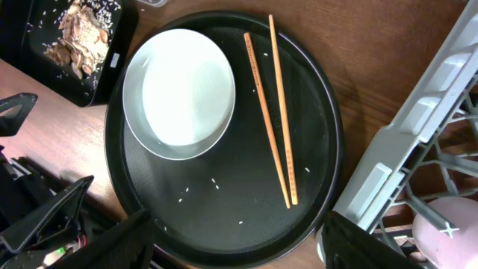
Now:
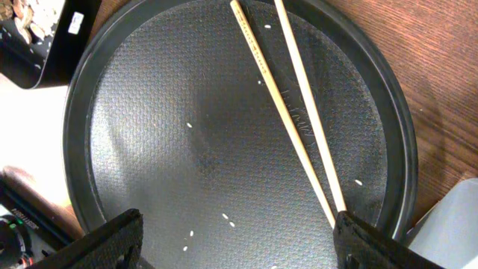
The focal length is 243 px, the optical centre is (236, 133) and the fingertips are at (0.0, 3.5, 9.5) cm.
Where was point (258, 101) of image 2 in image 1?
[251, 104]
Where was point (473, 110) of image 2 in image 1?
[376, 85]
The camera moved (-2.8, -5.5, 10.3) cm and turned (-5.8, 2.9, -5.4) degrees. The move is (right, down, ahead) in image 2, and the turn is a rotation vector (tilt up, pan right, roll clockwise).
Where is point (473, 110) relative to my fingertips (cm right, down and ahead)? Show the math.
In image 1: (376, 85)
Lens distortion: small
Without the rotation = (376, 85) rotated by (5.8, -2.9, 5.4) degrees = (368, 74)
Disparity in x = 368 - 473 = -105 px
Pixels from centre = 368 - 236 = 132 px
Depth = (focal length · move right - pixels from centre · move ahead) / disparity = (243 · (-2.8) - 132 · 10.3) / (-105) = (-680.4 - 1359.6) / (-105) = -2040 / (-105) = 19.4 cm
Right of the camera ≈ 19.1 cm
Down from the camera ≈ -1.9 cm
Offset = (right, down, depth) - fingertips = (19.1, -1.9, 19.4) - (0.0, 3.5, 9.5) = (19.1, -5.4, 9.9) cm
Between the fingers? no
